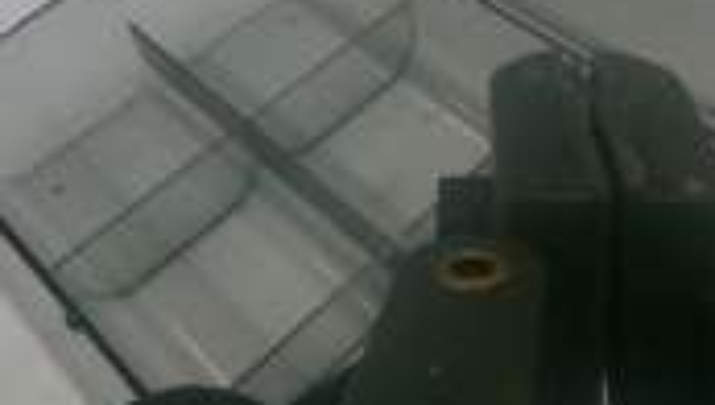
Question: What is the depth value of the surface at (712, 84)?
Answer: 25.3 centimeters from the camera.

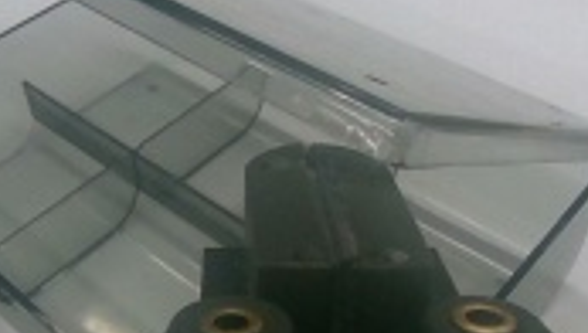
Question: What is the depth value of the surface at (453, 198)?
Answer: 24.2 centimeters from the camera.

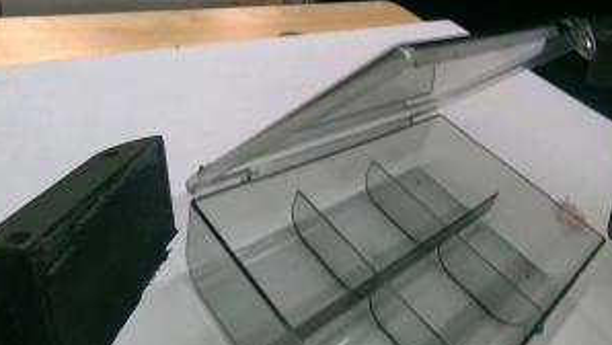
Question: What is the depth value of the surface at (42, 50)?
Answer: 34.7 centimeters from the camera.

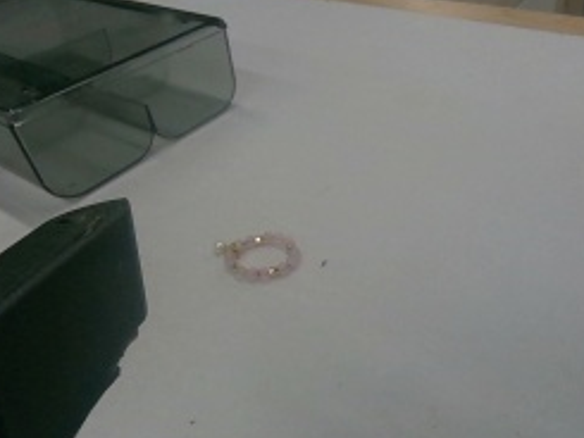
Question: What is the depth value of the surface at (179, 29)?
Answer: 28.1 centimeters from the camera.

